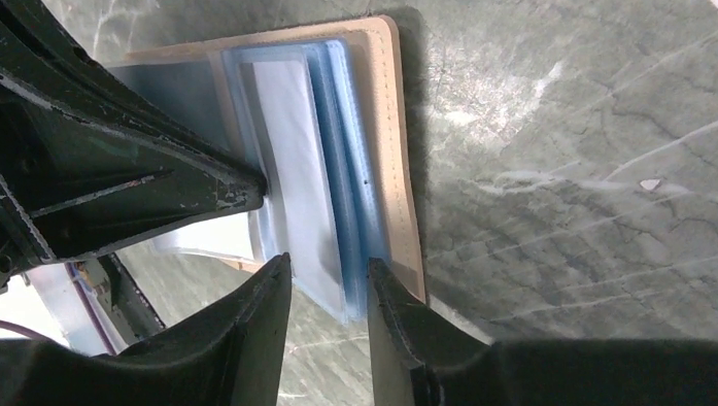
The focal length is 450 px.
Operator: From this vantage point, how far off is pixel (x=597, y=270)? I need it in mm.
Robot: 110
Operator: What distance is pixel (x=108, y=175) from the camera at? I need it in mm.
Robot: 160
Operator: Is pixel (x=233, y=200) nearer to the camera than pixel (x=648, y=252), or the other way round?
Robot: pixel (x=648, y=252)
Operator: which is deeper pixel (x=219, y=319) or pixel (x=265, y=45)
Robot: pixel (x=265, y=45)
